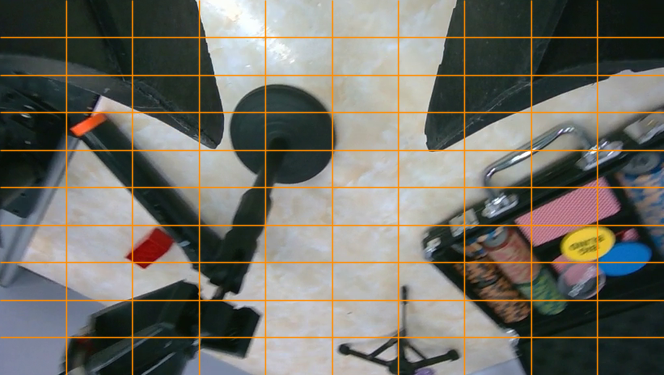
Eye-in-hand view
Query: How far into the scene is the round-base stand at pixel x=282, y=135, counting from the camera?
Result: 34.8 cm
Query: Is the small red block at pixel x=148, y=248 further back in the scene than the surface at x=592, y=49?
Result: Yes
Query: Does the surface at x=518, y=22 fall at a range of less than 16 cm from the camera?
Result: Yes
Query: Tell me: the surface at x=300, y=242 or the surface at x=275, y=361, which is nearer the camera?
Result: The surface at x=300, y=242
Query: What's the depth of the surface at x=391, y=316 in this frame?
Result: 54.3 cm
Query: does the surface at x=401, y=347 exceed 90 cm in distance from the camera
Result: No
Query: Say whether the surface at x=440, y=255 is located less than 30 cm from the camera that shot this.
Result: No
